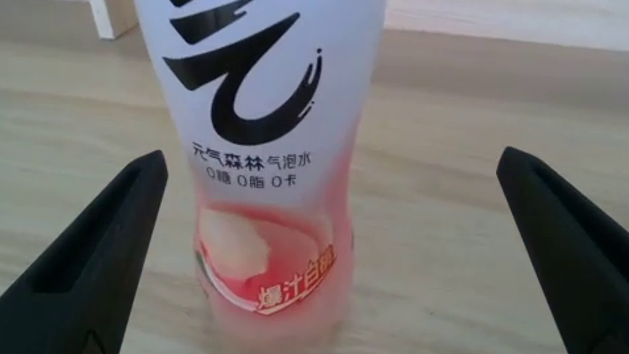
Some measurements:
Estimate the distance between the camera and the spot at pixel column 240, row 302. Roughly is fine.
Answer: Its depth is about 15 centimetres.
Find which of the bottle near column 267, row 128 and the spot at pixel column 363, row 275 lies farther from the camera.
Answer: The spot at pixel column 363, row 275 is further away.
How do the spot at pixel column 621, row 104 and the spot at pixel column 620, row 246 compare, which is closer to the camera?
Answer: The spot at pixel column 620, row 246 is closest.
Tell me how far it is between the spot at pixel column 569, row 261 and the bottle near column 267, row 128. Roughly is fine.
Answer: I get 7 centimetres.
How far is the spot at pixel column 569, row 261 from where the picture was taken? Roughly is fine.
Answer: It's 9 centimetres away.
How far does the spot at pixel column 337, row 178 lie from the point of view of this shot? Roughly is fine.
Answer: Maybe 13 centimetres.
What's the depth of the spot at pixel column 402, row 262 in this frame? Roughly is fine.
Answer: About 23 centimetres.
